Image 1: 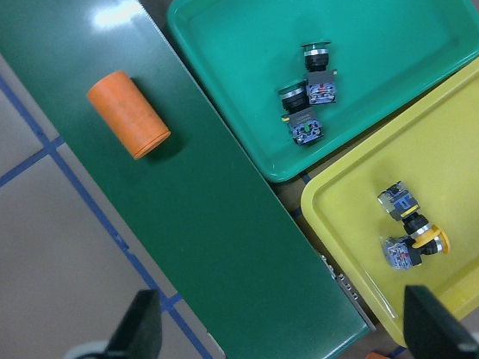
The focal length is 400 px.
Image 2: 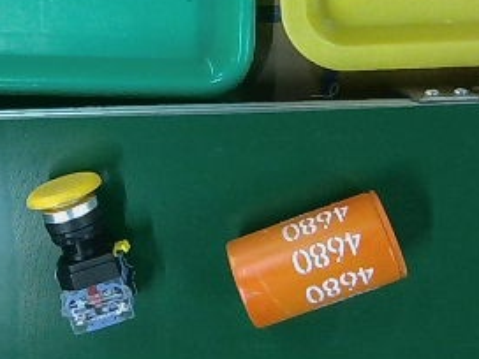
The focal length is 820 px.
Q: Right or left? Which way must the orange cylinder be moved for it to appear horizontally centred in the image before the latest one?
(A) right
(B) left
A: A
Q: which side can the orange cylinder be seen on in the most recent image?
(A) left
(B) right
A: B
